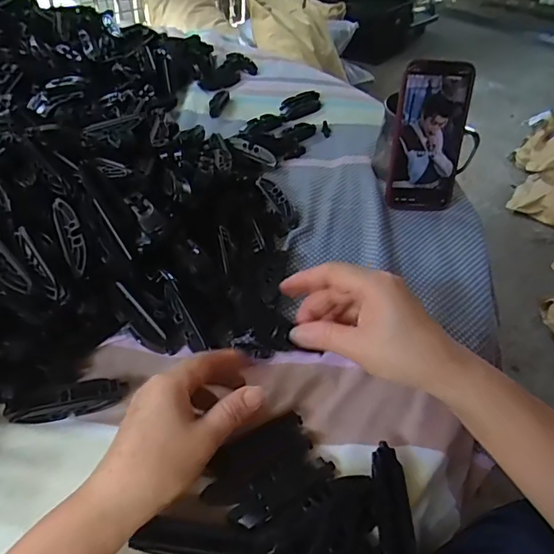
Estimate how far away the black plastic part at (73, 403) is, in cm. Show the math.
Opposite edges: (3, 417), (127, 383)
Physical span parallel to the image plane: about 9.3 cm
Apparent span = sqrt((127 - 3)^2 + (417 - 383)^2) = 129 px
Focal length: about 490 px
Depth = focal length * physical span / apparent span = 490 * 9.3 / 129 = 35.3 cm
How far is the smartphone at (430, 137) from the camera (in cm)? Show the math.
Opposite edges: (444, 60), (426, 210)
Physical span parallel to the image plane: about 16.7 cm
Apparent span = sqrt((444 - 426)^2 + (210 - 60)^2) = 151 px
Depth = focal length * physical span / apparent span = 490 * 16.7 / 151 = 54.2 cm
